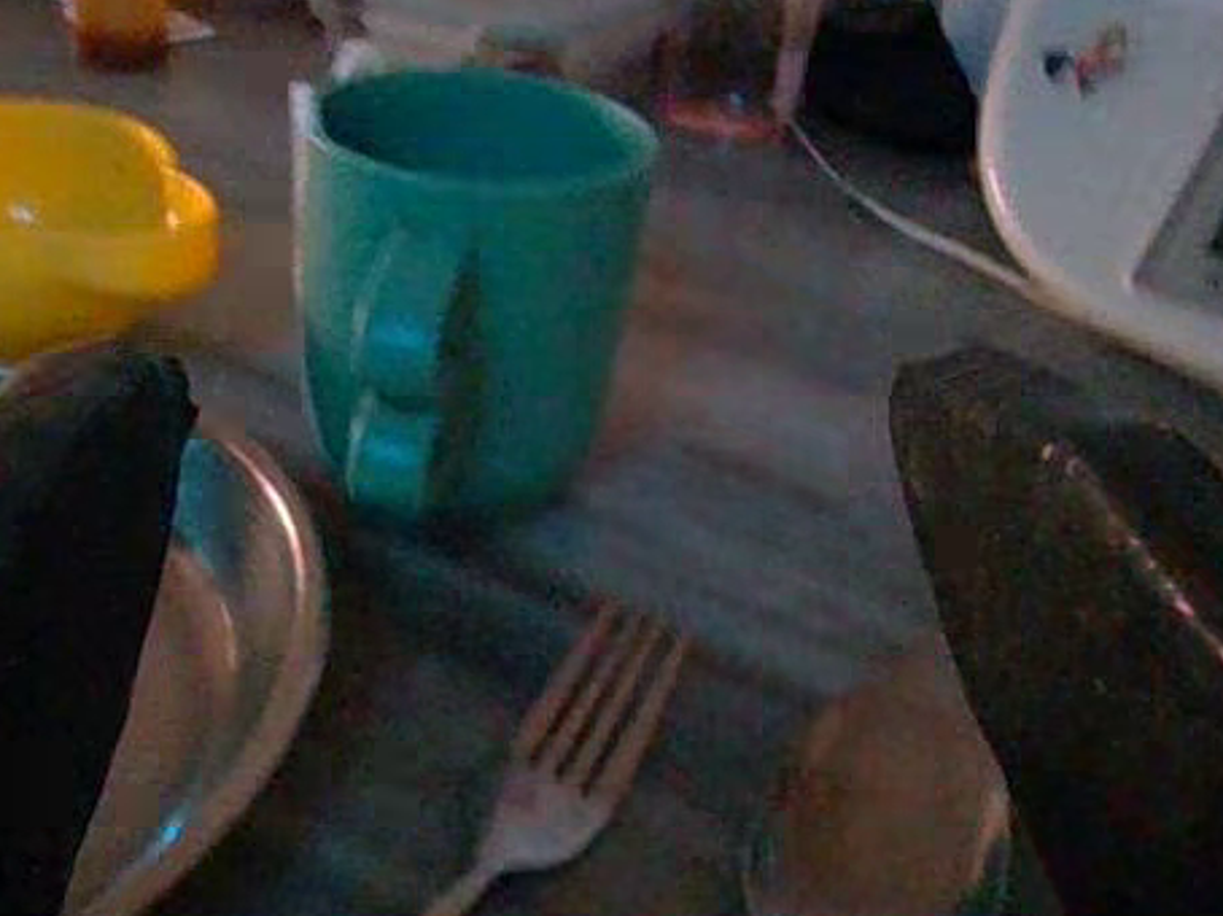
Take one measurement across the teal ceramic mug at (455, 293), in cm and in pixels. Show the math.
True size ≈ 6.9 cm
Edge pixels: (300, 293), (629, 293)
Size in pixels = 629 − 300 = 329 px
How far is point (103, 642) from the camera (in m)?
0.078
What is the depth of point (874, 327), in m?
0.357
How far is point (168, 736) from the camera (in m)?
0.184
